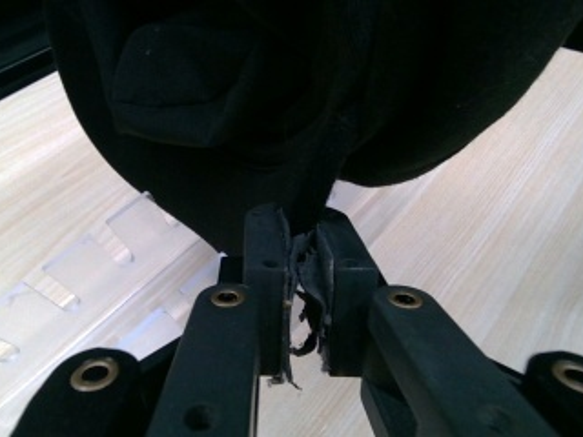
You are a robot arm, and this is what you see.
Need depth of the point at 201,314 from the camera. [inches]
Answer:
2.7
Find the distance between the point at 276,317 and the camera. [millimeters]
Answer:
82
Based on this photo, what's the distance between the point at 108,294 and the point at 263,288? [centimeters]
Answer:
18.5
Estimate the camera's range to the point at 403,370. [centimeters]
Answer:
6.2
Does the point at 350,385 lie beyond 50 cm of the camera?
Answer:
No
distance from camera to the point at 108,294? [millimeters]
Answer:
230
